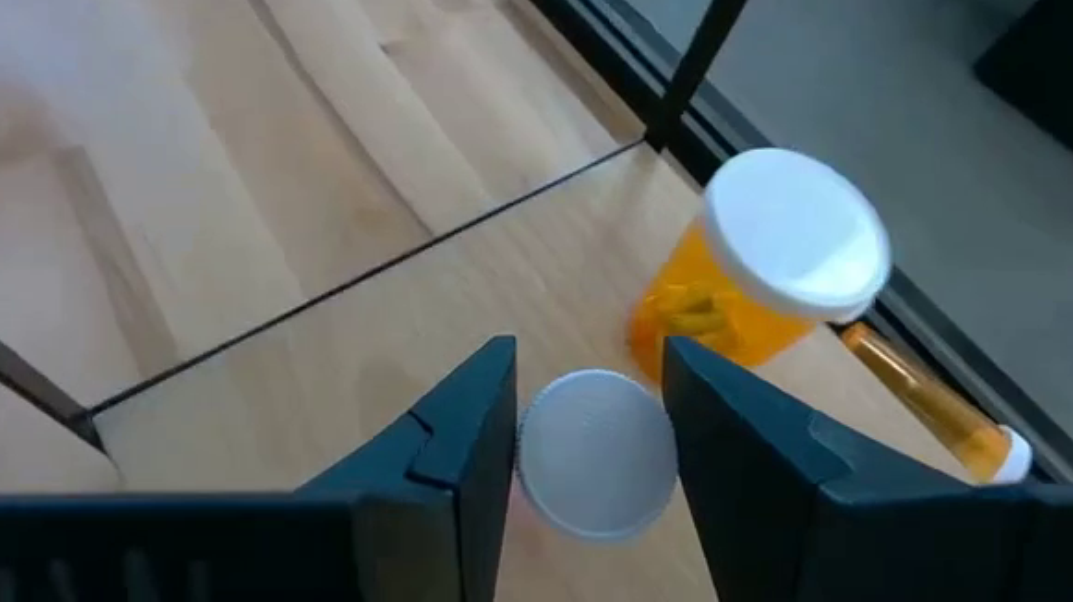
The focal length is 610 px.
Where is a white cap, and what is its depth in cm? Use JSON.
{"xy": [795, 226], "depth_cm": 14.2}
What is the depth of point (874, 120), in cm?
180.3
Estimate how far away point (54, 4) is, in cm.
26.4
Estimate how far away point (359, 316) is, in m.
0.22
